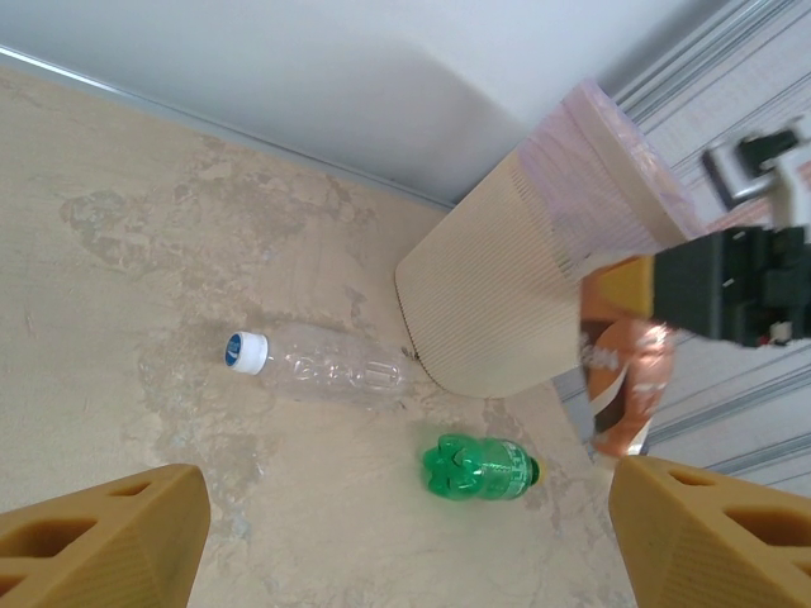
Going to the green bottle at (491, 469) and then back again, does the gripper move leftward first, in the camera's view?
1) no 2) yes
1)
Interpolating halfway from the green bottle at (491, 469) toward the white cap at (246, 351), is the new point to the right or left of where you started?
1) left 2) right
1)
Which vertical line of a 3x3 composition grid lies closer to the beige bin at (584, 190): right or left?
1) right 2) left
1)
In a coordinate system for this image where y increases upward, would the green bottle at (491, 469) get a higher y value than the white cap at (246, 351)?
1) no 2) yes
1)
